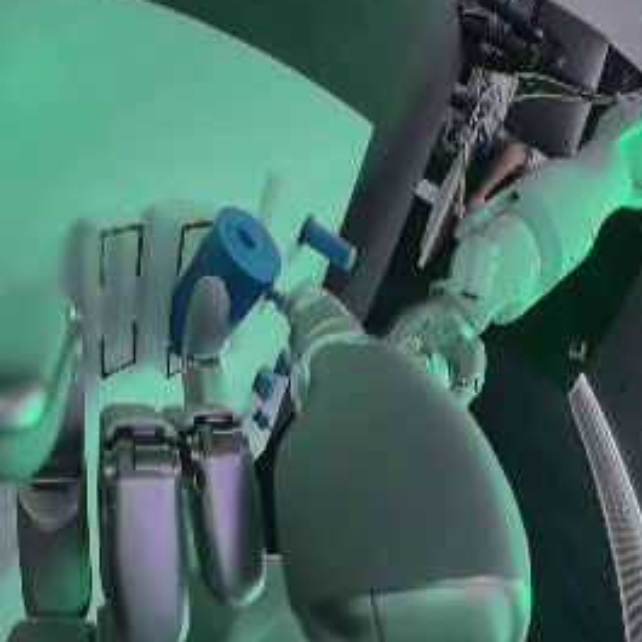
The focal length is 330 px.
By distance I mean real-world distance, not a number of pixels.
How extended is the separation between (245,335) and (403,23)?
11.30 inches

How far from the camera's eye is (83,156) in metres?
0.09

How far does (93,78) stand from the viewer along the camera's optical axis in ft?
0.26

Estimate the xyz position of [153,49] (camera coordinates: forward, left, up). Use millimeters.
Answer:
(94, 56, 82)

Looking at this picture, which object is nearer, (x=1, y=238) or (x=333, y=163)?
(x=1, y=238)

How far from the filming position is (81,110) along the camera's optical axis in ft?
0.26

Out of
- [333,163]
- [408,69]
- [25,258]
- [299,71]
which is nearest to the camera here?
[25,258]

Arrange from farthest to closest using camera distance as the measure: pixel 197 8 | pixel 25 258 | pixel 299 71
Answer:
pixel 299 71, pixel 197 8, pixel 25 258

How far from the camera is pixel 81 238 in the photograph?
0.10 meters

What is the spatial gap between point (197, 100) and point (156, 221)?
4.7cm

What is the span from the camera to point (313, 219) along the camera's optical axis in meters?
0.25

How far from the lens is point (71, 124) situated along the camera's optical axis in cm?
7.8

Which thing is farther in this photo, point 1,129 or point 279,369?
point 279,369

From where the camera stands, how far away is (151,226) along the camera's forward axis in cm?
11.6

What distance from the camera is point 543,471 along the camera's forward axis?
1569 millimetres

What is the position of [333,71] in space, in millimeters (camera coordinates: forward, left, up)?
(210, -13, 141)

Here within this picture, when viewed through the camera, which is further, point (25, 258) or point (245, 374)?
point (245, 374)

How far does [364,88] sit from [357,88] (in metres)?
0.02

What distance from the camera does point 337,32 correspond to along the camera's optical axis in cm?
19.5

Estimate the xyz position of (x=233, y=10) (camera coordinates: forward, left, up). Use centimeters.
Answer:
(11.8, 3.3, 11.1)

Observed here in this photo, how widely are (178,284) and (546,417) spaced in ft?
8.32

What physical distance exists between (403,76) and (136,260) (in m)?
0.34

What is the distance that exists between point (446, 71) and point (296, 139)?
472 mm
